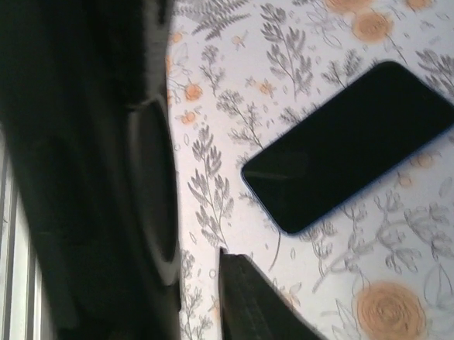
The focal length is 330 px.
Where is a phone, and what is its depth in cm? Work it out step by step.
Location: (387, 115)
Edge pixels: (262, 204), (427, 86)
Size in pixels = √((427 - 262)² + (204 - 86)²) = 203 px
Actual size ≈ 14.6 cm
Depth = focal length · actual size / size in pixels = 330 · 14.6 / 203 = 23.7 cm
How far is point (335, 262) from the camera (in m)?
0.234
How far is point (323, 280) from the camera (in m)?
0.233
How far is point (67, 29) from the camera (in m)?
0.043
